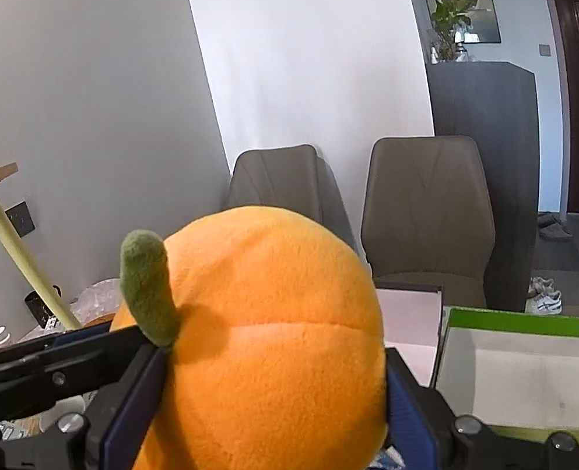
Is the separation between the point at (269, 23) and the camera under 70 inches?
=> yes
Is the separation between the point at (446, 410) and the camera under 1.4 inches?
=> no
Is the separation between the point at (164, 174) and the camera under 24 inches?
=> no
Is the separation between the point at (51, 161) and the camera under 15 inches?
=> no
